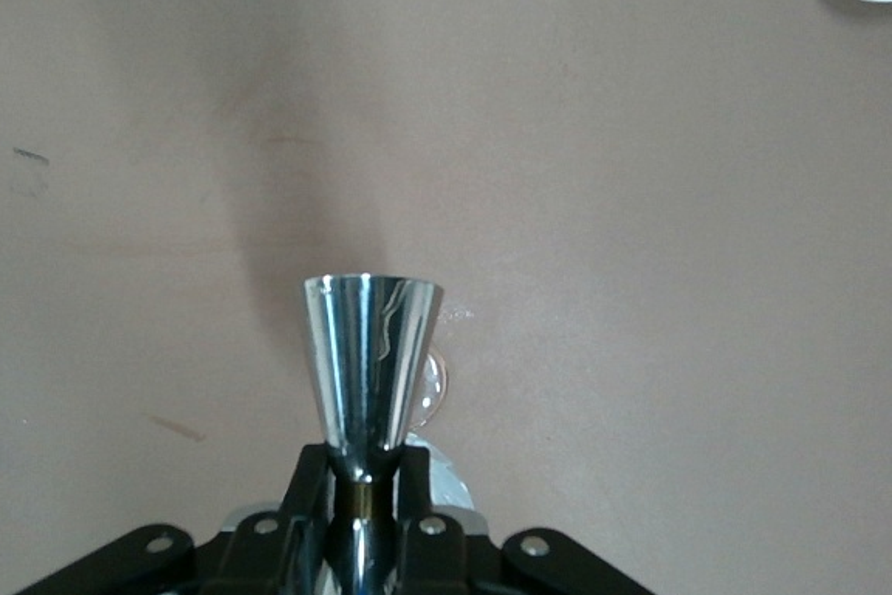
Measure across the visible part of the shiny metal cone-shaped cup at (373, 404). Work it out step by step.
Real size ≈ 5.0 cm
Edge pixels: (373, 275), (373, 482)
Apparent size = 482 - 275 = 207 px
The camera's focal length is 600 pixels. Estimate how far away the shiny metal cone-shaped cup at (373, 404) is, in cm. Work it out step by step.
Depth = focal length * real size / apparent size = 600 * 5.0 / 207 = 14.5 cm
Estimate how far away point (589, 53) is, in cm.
31.3
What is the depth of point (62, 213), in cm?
33.9
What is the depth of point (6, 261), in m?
0.35
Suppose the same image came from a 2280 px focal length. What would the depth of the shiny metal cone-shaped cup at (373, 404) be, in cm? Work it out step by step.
Depth = focal length * real size / apparent size = 2280 * 5.0 / 207 = 55.1 cm
